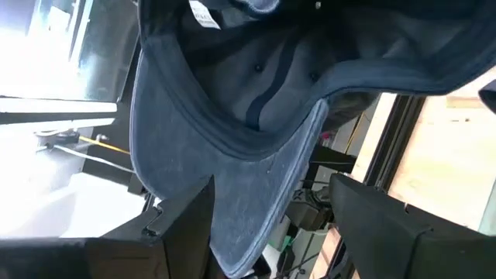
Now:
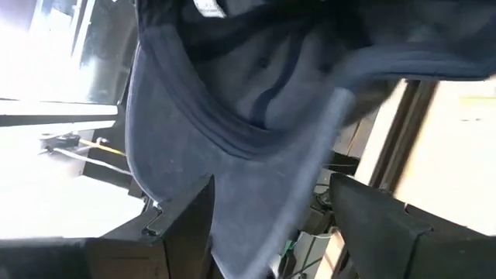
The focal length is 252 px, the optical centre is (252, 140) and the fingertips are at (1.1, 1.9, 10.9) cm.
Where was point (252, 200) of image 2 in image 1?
[246, 196]
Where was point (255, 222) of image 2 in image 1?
[248, 216]
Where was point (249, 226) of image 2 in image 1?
[243, 220]
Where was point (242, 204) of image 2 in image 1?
[237, 201]
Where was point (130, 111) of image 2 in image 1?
[134, 114]
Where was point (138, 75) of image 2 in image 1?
[141, 80]
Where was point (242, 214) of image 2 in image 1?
[237, 209]
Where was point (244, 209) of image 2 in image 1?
[238, 205]
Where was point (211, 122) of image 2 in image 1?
[209, 124]
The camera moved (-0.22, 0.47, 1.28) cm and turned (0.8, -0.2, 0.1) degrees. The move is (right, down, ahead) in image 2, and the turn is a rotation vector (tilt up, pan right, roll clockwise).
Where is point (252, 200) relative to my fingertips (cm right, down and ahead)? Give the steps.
In image 1: (246, 196)
Lens distortion: small
Without the rotation = (246, 196) rotated by (-0.8, 0.2, -0.1) degrees = (247, 200)
Disparity in x = 247 - 252 = -5 px, too small to triangulate
Estimated depth: about 15.0 cm
Right of the camera = (x - centre x) * depth / focal length = (252 - 252) * 15.0 / 252 = 0.0 cm
Down from the camera = (y - centre y) * depth / focal length = (200 - 140) * 15.0 / 252 = 3.6 cm
From the fingertips = (right, down, depth) - fingertips = (0.0, 3.6, 15.0) - (1.1, 1.9, 10.9) = (-1.1, 1.7, 4.1) cm
Would the fingertips close on that exact spot? no
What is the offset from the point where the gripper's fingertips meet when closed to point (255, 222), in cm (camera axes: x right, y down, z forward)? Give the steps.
In image 1: (248, 216)
Lens distortion: small
Without the rotation = (248, 216) rotated by (-0.8, 0.2, -0.1) degrees = (249, 220)
Disparity in x = 249 - 255 = -6 px, too small to triangulate
Estimated depth: about 14.5 cm
Right of the camera = (x - centre x) * depth / focal length = (255 - 252) * 14.5 / 252 = 0.2 cm
Down from the camera = (y - centre y) * depth / focal length = (222 - 140) * 14.5 / 252 = 4.7 cm
From the fingertips = (right, down, depth) - fingertips = (0.2, 4.7, 14.5) - (1.1, 1.9, 10.9) = (-0.9, 2.8, 3.6) cm
Would the fingertips close on that exact spot? no
